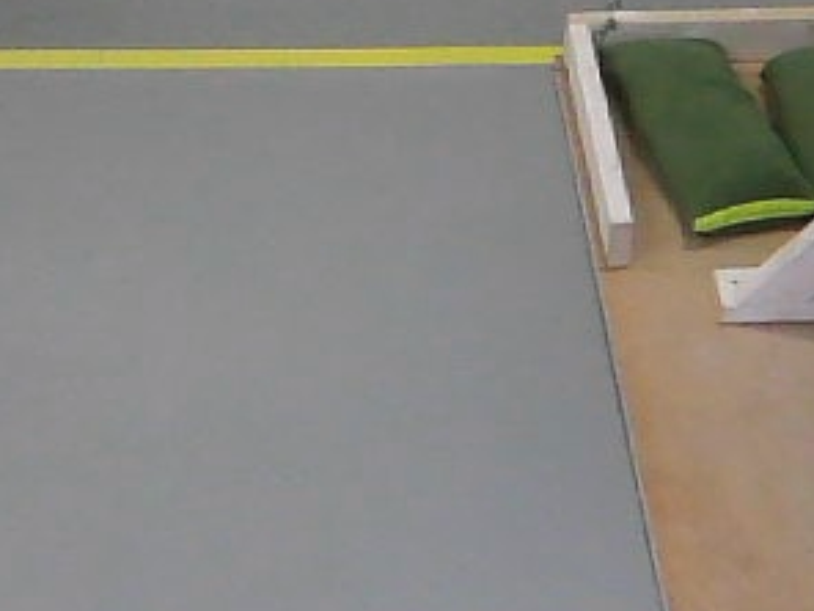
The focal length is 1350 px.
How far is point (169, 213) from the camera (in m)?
2.03
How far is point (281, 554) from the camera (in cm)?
163.1
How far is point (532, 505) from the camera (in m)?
1.67
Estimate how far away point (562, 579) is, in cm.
159.7
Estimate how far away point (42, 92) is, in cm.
227.8
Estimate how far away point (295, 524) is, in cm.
166.0
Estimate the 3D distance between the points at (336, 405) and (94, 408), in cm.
32.0
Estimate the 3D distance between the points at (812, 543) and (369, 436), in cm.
57.2
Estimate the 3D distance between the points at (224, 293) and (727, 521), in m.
0.79
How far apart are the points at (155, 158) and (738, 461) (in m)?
1.05
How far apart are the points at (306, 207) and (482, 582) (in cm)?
74.7
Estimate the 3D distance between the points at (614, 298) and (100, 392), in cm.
71.5
